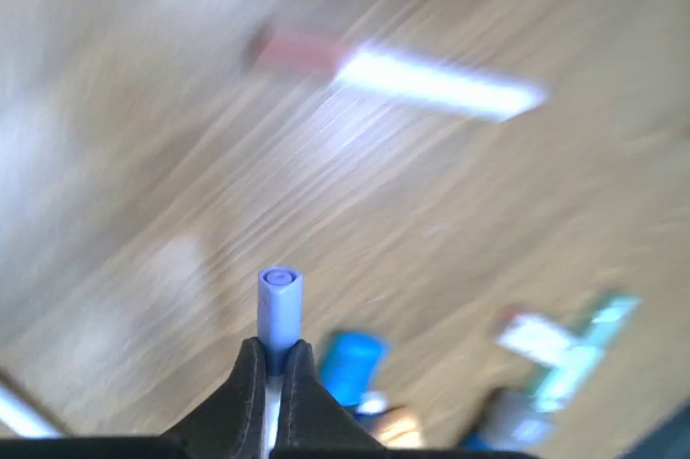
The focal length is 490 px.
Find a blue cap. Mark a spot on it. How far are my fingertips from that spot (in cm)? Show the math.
Where the fingertips would meet: pixel (281, 350), depth ≈ 14.9 cm
Blue cap: pixel (354, 357), depth ≈ 22.4 cm
Forward = object depth − fingertip depth = 22.4 − 14.9 = 7.5 cm
Right of the fingertips ≈ 3.1 cm
Down from the fingertips ≈ 1.2 cm
Total distance = √(forward² + right² + down²) = √(7.5² + 3.1² + 1.2²) = 8.2 cm
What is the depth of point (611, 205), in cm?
26.2
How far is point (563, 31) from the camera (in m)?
0.207
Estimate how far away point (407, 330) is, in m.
0.250
